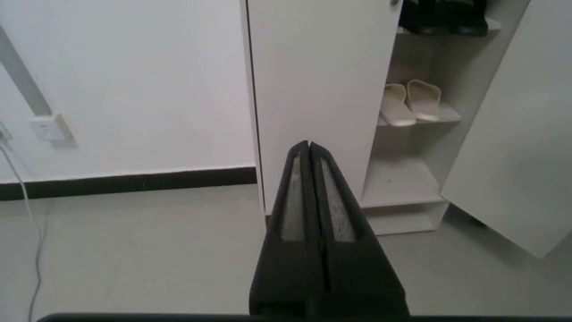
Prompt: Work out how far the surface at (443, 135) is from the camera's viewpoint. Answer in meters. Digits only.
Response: 0.753

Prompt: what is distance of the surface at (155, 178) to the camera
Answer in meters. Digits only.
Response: 0.935

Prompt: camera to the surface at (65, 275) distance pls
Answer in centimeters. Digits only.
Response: 76.0

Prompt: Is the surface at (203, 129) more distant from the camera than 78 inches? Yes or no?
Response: No

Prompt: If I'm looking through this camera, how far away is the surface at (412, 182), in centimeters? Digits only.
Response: 80.4

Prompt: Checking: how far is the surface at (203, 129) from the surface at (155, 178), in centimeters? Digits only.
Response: 24.1

